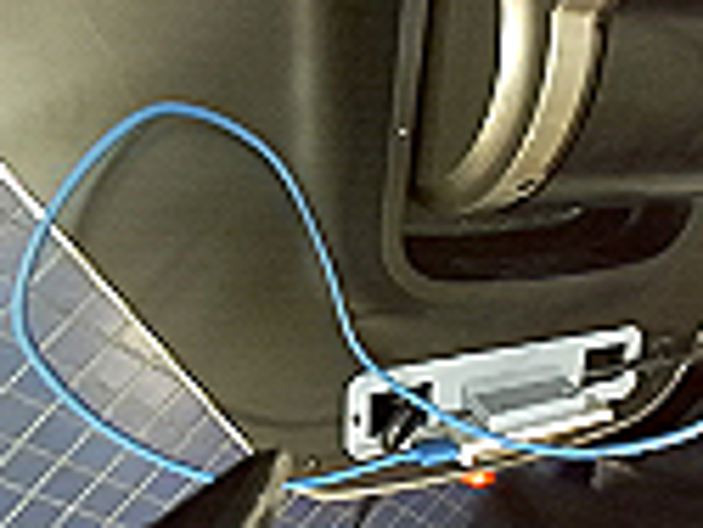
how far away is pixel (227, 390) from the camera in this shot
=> 24.6cm
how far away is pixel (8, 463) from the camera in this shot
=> 56.3cm
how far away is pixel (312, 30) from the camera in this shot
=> 22.2cm
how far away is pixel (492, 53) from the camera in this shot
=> 17.6cm
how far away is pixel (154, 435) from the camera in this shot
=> 62.5cm
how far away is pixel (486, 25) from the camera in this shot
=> 17.8cm
